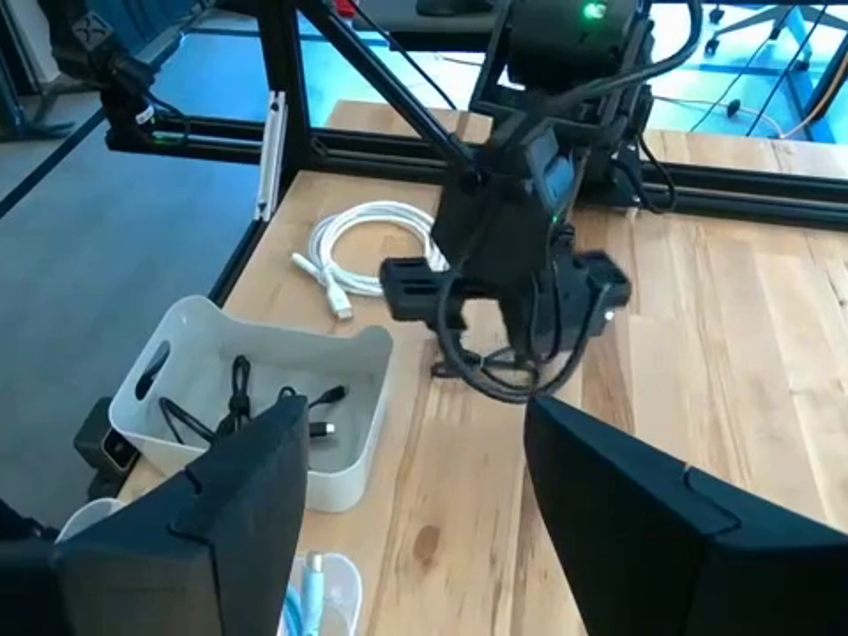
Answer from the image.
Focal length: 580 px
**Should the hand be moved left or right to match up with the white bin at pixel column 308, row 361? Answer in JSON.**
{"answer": "left"}

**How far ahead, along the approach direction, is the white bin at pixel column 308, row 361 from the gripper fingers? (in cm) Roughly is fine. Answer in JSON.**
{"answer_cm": 38}

